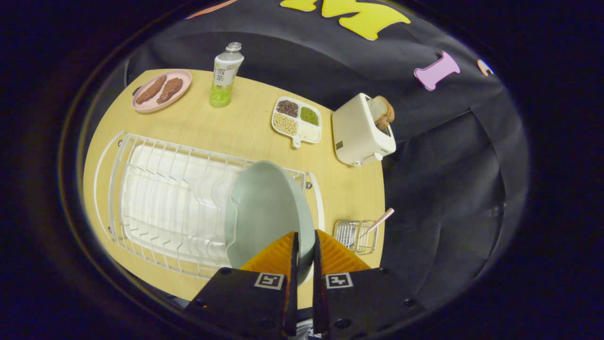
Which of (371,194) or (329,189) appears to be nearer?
(329,189)

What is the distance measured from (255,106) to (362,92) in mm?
443

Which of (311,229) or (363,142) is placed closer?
(311,229)

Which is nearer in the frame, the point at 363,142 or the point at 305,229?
the point at 305,229

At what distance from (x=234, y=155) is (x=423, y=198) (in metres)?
0.902

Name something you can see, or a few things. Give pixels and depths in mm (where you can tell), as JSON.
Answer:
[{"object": "spoon", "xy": [377, 222]}, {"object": "white dish rack", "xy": [155, 198]}, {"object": "pink dish", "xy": [162, 90]}, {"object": "small wire basket", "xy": [355, 234]}, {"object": "pale green plate", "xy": [269, 208], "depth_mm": 207}, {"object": "toaster", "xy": [361, 134], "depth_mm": 385}]

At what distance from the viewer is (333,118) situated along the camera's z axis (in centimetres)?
52.5

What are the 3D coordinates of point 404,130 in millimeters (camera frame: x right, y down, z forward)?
(586, -303, 731)

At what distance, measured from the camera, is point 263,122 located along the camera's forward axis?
0.394m

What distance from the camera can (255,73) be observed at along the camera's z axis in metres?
0.430

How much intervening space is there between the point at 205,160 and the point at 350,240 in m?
0.434

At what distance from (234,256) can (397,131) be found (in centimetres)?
97.9

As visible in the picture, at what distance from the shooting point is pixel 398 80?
423 millimetres

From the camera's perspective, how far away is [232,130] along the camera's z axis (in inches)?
13.22

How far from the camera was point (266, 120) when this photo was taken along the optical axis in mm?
403

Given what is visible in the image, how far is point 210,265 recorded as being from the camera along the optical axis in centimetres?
20.3

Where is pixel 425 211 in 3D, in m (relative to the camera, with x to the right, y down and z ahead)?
(0.651, 0.234, 0.610)

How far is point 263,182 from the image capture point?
0.222 metres
